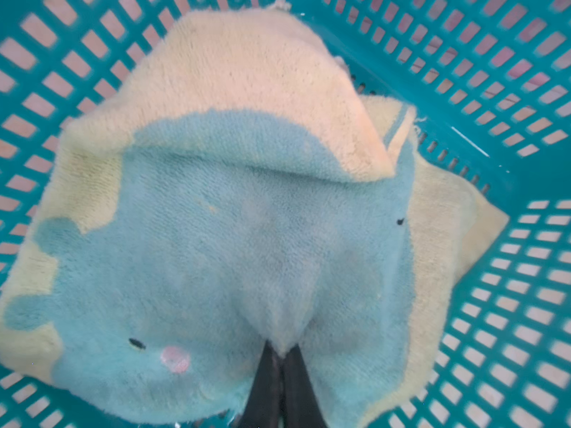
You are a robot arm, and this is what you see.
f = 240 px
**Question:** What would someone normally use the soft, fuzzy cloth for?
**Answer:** Drying or wiping things

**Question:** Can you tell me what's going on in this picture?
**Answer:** A dark gripper is reaching down to a soft blue and cream towel lying in a teal plastic basket with holes in its sides.

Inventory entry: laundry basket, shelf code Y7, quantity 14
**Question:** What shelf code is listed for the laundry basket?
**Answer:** The shelf code listed for the laundry basket is Y7.

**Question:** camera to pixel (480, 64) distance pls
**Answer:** roughly 5.4 inches

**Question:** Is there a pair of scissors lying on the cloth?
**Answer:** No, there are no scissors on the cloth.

